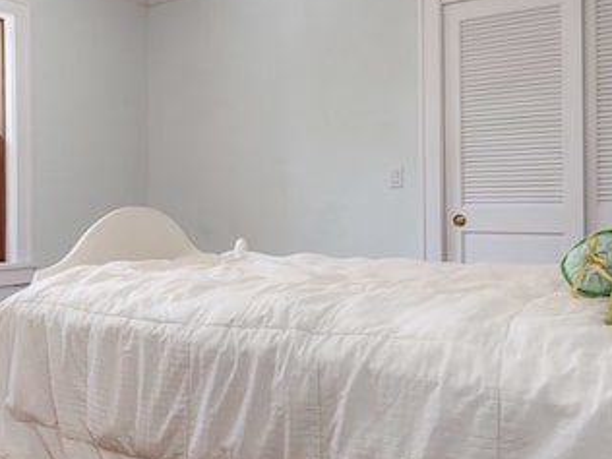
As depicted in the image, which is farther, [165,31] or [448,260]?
[165,31]

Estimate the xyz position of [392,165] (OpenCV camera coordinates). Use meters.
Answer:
(0.44, -0.34, 3.77)

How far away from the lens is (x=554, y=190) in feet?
11.4

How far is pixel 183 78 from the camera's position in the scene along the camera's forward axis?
4.38m

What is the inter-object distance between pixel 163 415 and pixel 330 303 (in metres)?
0.40

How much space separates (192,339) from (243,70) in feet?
10.1

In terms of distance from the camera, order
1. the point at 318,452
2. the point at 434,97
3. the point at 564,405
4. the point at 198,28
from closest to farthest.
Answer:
the point at 564,405
the point at 318,452
the point at 434,97
the point at 198,28

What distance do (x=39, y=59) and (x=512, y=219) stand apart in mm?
2690

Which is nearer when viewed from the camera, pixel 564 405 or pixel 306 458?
pixel 564 405

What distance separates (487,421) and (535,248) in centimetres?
261

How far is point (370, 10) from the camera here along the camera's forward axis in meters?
3.80

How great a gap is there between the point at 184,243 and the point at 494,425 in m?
1.73

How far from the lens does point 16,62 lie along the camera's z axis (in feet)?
11.6

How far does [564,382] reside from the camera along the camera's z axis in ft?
3.32

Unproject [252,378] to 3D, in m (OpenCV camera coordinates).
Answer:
(-0.10, 0.28, 1.25)

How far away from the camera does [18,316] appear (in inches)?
63.3

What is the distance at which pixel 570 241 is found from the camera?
3.43 meters

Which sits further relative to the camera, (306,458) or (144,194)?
(144,194)

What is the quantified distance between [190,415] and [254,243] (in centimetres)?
292

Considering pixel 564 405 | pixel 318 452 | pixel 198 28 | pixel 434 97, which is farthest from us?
pixel 198 28

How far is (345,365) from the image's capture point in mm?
1169

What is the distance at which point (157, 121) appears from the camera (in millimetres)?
4491

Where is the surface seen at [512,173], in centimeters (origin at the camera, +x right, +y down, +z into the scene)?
(99, -28, 356)
